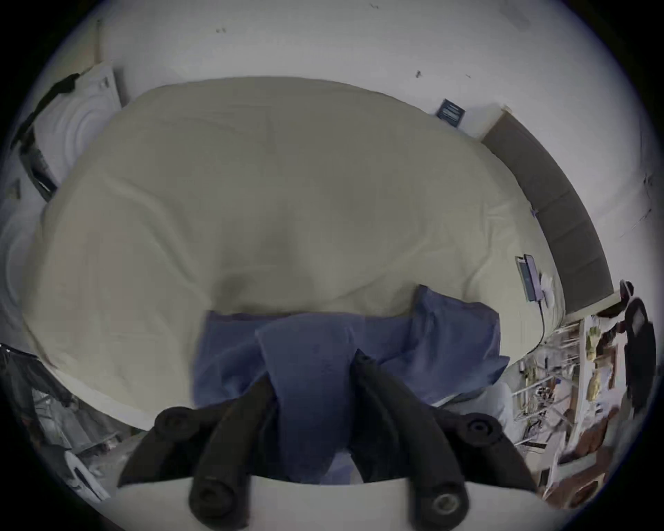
Q1. quick check: the point at <355, 222> or the point at <239, 213> closer to cam?
A1. The point at <239, 213>.

Q2. Looking at this photo, would you say the point at <182, 161> is nearer to the camera than the point at <472, 137>? Write 1 for yes and 0 for no.
A2. 1

Q3. distance from camera to the point at <498, 272>, in centimetres?
A3. 36.3 cm.

Q4. Compute the depth of the point at <250, 298> in camera coordinates. Give it in centimetres.
A4. 21.6 cm.

Q5. how far away is the point at <360, 95> from the camera in this shot
Give it in centimetres.
A5. 60.8 cm.

